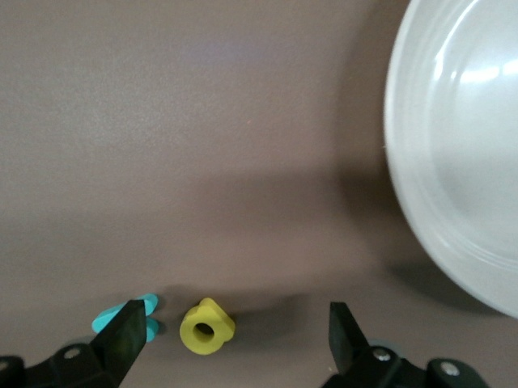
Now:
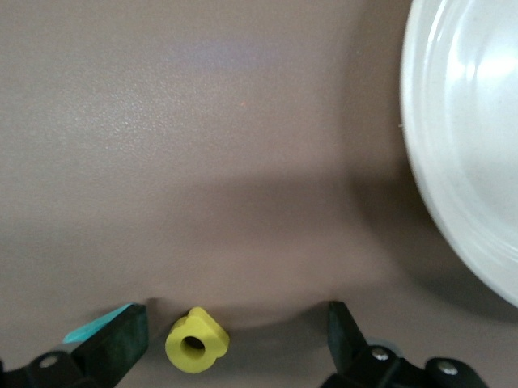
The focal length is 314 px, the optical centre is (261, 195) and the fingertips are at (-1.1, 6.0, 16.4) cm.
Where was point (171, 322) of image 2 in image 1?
[184, 310]
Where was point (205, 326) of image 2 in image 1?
[214, 314]
